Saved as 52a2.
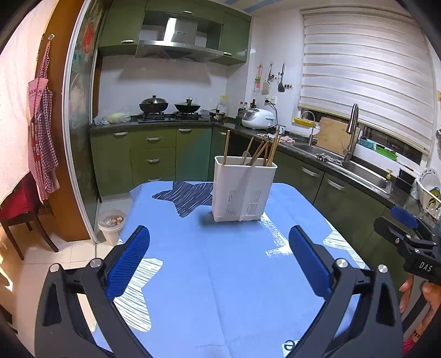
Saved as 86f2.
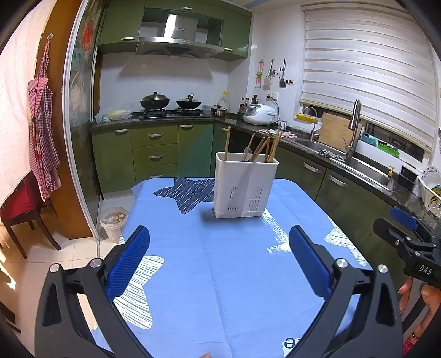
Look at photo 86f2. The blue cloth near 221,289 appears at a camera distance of 10 in.
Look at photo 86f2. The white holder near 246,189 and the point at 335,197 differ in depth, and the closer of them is the white holder near 246,189.
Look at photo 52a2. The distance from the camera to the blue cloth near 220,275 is 11 in.
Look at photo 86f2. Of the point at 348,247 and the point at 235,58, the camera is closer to the point at 348,247.
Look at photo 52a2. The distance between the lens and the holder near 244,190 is 16 in.
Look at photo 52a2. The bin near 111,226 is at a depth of 41 in.
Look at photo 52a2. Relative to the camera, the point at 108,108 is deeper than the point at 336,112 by 16 in.
